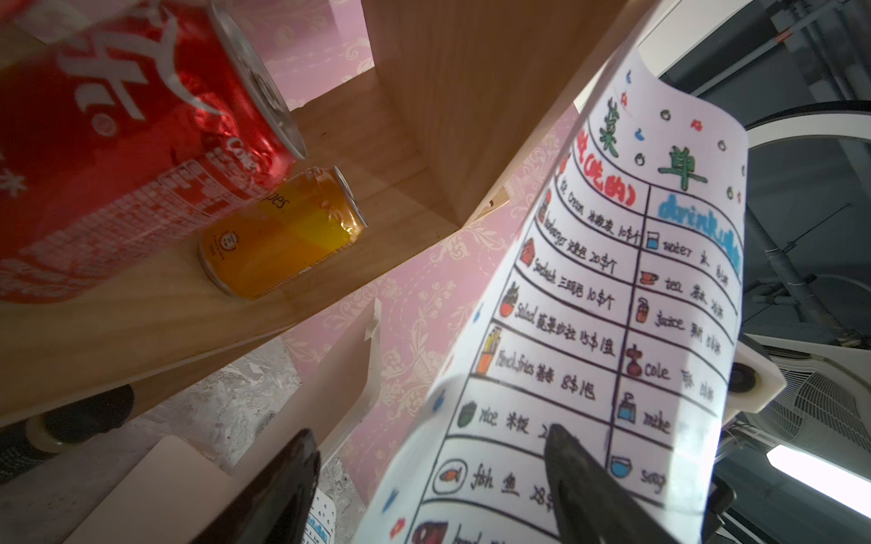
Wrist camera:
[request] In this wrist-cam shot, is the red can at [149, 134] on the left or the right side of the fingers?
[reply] Left, judging by the image.
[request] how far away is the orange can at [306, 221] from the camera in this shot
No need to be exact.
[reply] The orange can at [306, 221] sits about 222 millimetres away.
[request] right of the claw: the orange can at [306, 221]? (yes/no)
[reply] no
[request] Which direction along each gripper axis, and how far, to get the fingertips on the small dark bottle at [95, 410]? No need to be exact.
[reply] Using the gripper's own axes, the move from the fingertips to the small dark bottle at [95, 410] is 243 millimetres to the left, 98 millimetres down and 90 millimetres forward.
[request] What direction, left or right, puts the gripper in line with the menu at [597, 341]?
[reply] Confirmed: right.
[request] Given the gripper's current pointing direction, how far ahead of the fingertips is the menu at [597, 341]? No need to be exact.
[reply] Approx. 47 millimetres.
